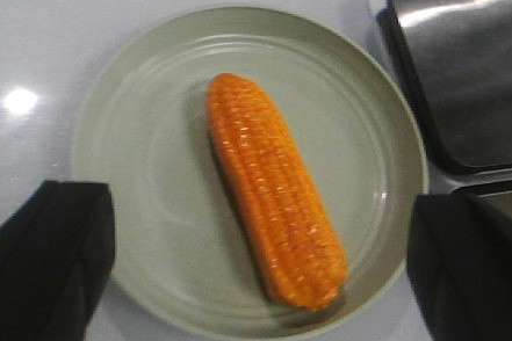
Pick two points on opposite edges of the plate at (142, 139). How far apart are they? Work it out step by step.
Real size: about 19.1 cm
Edges: (190, 13), (317, 333)
Apparent size = sqrt((317 - 190)^2 + (333 - 13)^2) = 344 px
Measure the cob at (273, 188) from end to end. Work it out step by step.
Real size: about 13.2 cm
Edges: (231, 73), (318, 308)
Apparent size = sqrt((318 - 231)^2 + (308 - 73)^2) = 251 px
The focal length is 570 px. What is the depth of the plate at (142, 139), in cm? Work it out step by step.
Distance = focal length * real size / apparent size = 570 * 19.1 / 344 = 31.6 cm
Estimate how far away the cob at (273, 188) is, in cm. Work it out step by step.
Distance = focal length * real size / apparent size = 570 * 13.2 / 251 = 30.0 cm
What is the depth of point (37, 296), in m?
0.078
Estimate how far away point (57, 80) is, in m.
0.332
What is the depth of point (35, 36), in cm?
34.4
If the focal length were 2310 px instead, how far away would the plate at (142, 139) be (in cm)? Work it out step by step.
Distance = focal length * real size / apparent size = 2310 * 19.1 / 344 = 128.3 cm
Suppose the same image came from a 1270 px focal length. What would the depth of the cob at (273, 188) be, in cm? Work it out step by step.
Distance = focal length * real size / apparent size = 1270 * 13.2 / 251 = 66.8 cm
